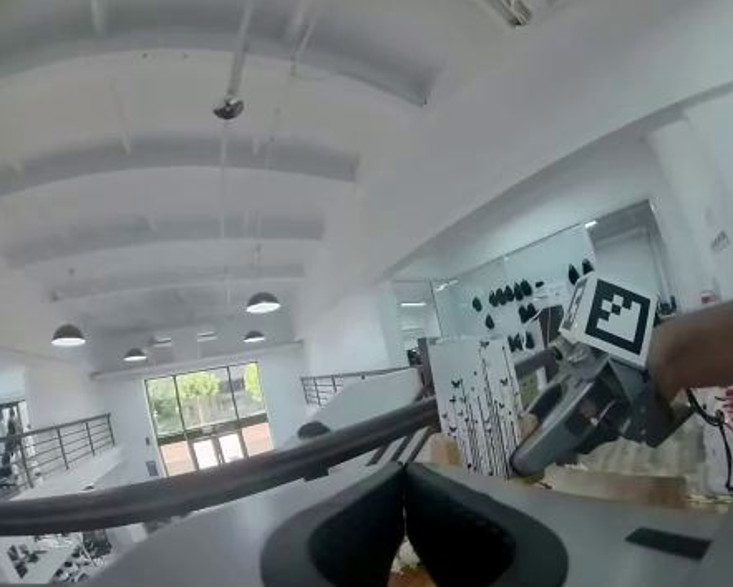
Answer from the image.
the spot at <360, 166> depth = 3.37 m
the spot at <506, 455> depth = 0.17 m
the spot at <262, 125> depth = 2.49 m
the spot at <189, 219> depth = 3.50 m
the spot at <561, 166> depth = 1.39 m
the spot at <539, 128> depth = 1.38 m
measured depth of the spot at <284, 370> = 5.80 m
